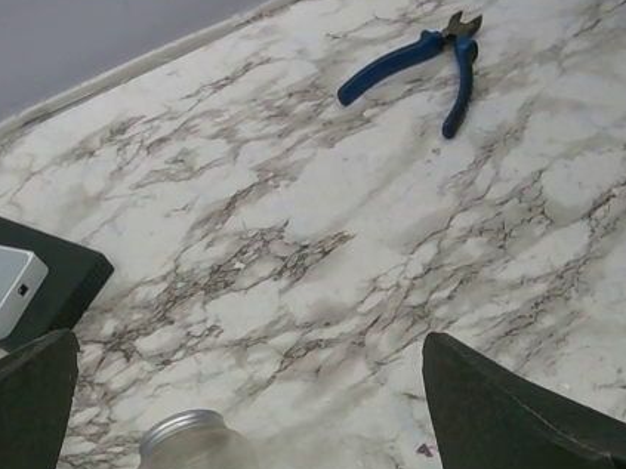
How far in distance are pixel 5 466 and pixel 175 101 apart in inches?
20.98

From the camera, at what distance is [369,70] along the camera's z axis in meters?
0.541

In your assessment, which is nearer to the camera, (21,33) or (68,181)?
(68,181)

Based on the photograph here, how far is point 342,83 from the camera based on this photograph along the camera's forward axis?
0.561m

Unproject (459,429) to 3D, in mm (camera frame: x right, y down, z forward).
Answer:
(31, 41, 121)

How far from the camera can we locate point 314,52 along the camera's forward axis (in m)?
0.599

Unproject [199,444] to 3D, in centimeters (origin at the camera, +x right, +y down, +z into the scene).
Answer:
(-7.1, 13.1, 35.2)

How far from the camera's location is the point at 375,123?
0.519 metres

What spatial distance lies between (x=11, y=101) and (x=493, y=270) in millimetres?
552

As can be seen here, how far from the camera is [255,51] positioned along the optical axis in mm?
622

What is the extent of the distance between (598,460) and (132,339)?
399 mm

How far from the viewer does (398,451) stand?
13.52 inches

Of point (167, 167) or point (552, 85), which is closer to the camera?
point (552, 85)

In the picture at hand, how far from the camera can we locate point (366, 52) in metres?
0.582

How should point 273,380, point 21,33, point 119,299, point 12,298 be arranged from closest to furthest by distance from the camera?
point 273,380, point 12,298, point 119,299, point 21,33

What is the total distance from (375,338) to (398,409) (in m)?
0.052

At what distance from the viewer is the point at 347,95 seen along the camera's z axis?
21.10 inches

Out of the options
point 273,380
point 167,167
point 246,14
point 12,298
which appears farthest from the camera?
point 246,14

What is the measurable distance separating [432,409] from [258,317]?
0.945ft

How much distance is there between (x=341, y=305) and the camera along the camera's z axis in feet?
1.354

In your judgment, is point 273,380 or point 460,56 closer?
point 273,380

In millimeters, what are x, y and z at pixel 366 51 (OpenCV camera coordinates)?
(51, -179, 584)

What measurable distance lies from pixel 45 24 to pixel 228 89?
212mm
